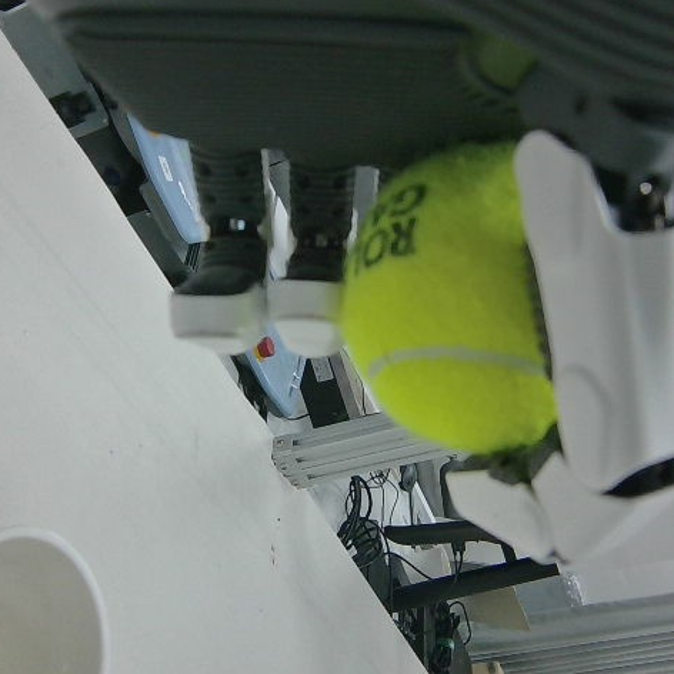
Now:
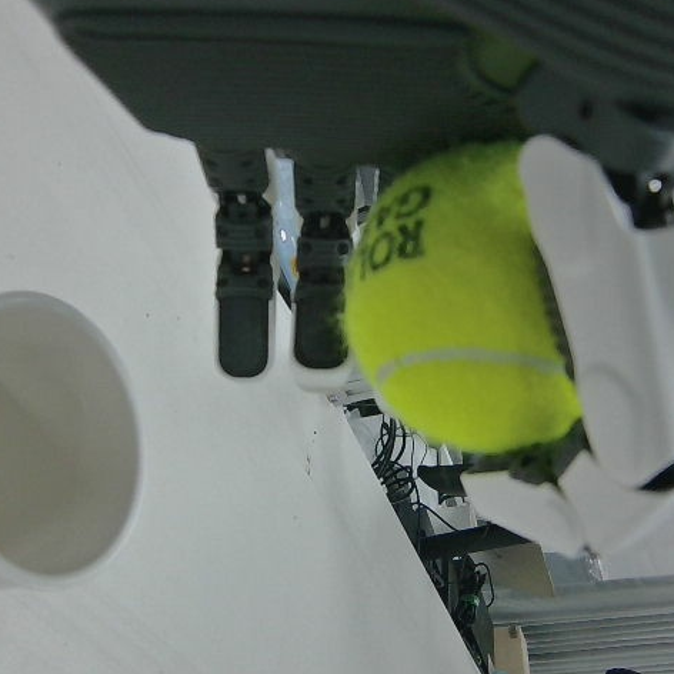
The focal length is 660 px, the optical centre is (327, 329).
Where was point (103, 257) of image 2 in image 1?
[68, 408]
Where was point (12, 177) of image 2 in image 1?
out of view
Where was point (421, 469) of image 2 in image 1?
[390, 529]
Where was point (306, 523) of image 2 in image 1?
[272, 612]
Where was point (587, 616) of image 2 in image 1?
[565, 642]
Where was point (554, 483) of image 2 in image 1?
on the gripper
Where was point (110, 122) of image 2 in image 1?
[71, 274]
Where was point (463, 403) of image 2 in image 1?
moved
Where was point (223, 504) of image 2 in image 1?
[189, 615]
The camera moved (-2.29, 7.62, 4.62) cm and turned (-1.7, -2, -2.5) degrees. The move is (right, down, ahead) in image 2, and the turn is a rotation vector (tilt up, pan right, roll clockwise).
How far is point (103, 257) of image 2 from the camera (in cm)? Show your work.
Match in image 1: (68, 408)
Lens distortion: small
Corrected for the turn = (68, 408) rotated by (1.7, 2, 2.5) degrees = (92, 377)
Shift in y = 377 - 257 = 120 px
Pixels from centre = 377 - 329 = 48 px
Depth = (focal length × move down - pixels from centre × move ahead) / shift = (660 × 7.62 - 48 × 4.62) / 120 = (5029.2 - 221.76) / 120 = 4807.44 / 120 = 40.1 cm
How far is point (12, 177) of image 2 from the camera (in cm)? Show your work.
Match in image 1: out of view, so can't triangulate
Estimated depth ≈ 34.3 cm
